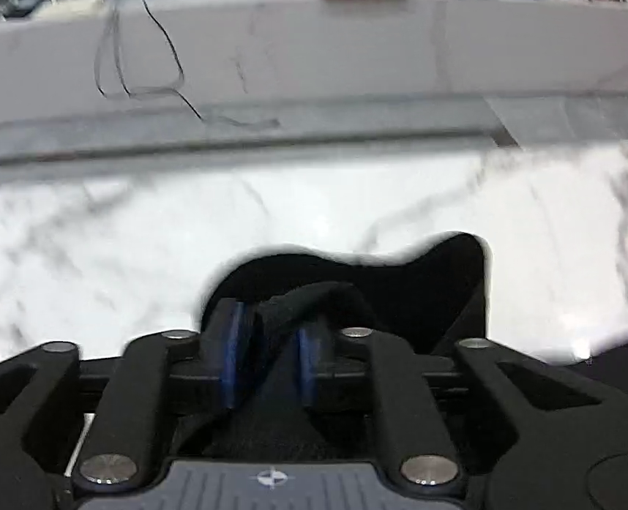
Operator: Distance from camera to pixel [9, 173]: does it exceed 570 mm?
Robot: Yes.
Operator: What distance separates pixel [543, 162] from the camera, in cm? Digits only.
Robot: 48.7
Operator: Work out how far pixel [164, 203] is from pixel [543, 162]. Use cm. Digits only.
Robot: 34.9
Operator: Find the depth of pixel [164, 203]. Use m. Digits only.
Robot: 0.448
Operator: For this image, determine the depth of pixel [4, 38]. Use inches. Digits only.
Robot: 49.0
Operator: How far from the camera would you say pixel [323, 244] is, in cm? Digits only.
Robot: 40.7
